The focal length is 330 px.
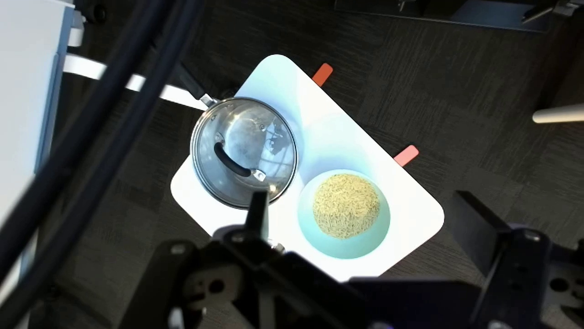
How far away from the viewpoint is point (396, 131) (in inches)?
47.97

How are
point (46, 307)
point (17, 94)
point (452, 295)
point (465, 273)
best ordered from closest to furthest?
1. point (452, 295)
2. point (17, 94)
3. point (465, 273)
4. point (46, 307)

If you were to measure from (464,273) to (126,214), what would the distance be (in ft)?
4.824

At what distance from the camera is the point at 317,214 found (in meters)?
0.578

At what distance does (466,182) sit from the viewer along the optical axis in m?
1.198

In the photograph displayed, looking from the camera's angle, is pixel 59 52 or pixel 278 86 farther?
pixel 59 52

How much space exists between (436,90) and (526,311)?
120.9 centimetres

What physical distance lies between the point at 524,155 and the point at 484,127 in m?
0.161

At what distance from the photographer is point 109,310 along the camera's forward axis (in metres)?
1.713

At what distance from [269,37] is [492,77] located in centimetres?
78.3

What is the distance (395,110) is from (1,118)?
1.097 m

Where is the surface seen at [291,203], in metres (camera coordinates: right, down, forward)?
(-0.005, 0.069, 0.609)

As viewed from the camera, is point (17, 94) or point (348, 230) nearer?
point (348, 230)

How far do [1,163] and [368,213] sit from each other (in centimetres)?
77.0

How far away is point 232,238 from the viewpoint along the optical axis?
0.373 feet

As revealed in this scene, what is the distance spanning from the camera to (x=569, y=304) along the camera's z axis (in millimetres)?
115

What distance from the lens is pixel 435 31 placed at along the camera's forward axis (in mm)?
1125

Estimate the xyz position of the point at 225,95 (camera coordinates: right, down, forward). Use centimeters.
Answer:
(-27.7, -28.0, 133.8)

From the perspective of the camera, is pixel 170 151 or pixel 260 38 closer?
pixel 260 38

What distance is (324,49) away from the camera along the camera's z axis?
3.993ft

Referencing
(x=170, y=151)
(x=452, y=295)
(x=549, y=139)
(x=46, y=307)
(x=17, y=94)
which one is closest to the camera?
(x=452, y=295)

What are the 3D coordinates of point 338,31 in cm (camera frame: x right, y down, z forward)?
(15.6, -47.8, 119.4)

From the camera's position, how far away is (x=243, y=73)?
1302mm
